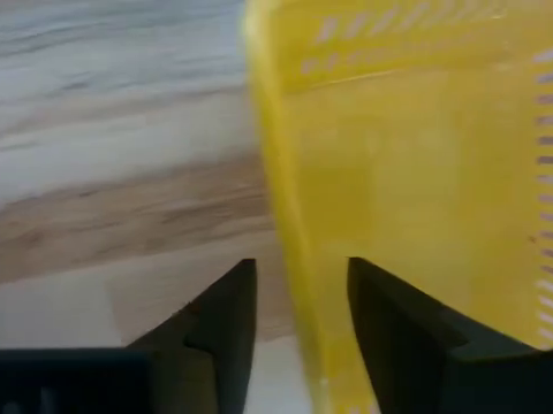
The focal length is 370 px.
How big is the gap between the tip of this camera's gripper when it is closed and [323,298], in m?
0.041

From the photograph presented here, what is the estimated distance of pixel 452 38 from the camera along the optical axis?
13.3 centimetres

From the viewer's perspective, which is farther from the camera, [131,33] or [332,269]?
[332,269]

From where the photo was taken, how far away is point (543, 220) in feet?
0.502

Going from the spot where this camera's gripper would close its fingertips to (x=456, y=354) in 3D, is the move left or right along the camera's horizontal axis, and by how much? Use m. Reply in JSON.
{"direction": "right", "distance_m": 0.020}

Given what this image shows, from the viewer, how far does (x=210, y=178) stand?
13.4cm

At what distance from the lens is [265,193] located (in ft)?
0.452

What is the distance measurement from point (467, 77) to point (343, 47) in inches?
1.92

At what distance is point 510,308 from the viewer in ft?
0.515

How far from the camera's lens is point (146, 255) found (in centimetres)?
13.6

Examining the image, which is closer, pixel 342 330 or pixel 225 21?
pixel 225 21

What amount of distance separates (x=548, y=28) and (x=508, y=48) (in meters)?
0.016

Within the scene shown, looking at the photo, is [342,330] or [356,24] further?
[342,330]

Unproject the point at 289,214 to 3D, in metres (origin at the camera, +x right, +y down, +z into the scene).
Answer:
(0.005, 0.003, 0.135)

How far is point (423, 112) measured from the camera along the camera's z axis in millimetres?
139

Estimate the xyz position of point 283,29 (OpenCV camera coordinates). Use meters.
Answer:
(0.002, -0.059, 0.123)

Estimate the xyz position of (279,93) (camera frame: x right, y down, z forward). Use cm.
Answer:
(0.1, -3.9, 12.9)

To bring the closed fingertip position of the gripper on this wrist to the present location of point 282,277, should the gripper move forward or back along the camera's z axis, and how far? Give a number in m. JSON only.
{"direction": "forward", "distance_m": 0.035}

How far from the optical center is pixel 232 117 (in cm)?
13.1

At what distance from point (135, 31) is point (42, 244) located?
0.081 metres

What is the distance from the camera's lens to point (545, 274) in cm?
15.6

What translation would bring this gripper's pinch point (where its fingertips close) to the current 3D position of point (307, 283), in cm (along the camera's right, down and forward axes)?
(0.4, 0.9, 3.2)

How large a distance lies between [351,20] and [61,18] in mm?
95

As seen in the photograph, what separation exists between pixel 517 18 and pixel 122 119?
144mm

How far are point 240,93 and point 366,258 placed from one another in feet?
0.255
